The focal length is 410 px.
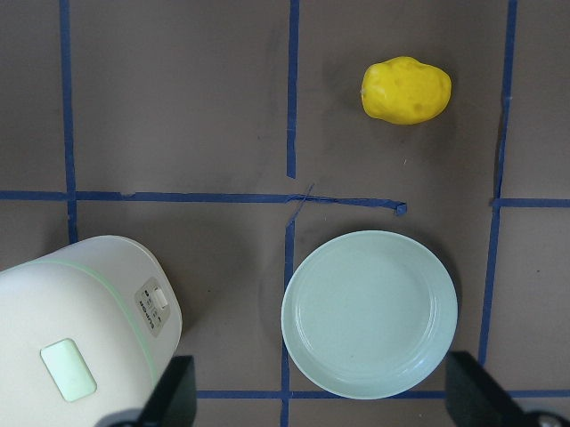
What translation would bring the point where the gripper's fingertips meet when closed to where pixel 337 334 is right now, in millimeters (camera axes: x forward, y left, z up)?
(316, -43, -83)

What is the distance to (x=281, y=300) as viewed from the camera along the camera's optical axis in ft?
1.570

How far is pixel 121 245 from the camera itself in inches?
16.05

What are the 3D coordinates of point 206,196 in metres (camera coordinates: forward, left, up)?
(0.459, 0.094, 0.016)

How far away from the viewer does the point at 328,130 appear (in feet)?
1.483

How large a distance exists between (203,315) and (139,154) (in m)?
0.197

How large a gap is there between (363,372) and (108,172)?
370 millimetres

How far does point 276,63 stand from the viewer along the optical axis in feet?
1.446

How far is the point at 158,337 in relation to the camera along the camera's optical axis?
14.15 inches

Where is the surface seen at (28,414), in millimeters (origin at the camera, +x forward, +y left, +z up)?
(293, 189, -146)

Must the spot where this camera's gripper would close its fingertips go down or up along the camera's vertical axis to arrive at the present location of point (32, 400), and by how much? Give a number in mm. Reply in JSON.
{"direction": "down", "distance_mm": 76}

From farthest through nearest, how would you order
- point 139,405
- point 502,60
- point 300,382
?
point 300,382, point 502,60, point 139,405

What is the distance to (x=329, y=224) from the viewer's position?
46.7 centimetres

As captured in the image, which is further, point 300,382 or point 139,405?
point 300,382

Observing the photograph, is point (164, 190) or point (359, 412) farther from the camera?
point (359, 412)

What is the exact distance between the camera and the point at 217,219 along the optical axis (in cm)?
46.3

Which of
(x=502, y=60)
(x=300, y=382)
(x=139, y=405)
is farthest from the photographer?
(x=300, y=382)

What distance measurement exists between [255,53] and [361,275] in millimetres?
270

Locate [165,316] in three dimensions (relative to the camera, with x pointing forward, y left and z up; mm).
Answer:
(392, 119, -101)

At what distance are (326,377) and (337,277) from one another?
0.388ft

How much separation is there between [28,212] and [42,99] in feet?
0.412

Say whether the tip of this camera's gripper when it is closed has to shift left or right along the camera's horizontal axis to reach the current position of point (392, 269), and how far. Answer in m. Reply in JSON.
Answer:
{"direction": "right", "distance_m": 0.105}

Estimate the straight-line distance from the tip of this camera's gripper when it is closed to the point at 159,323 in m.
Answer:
0.253

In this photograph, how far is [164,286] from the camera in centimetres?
42.0

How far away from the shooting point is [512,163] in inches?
18.21

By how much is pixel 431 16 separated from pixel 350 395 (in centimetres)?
42.8

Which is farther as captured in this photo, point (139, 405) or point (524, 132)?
point (524, 132)
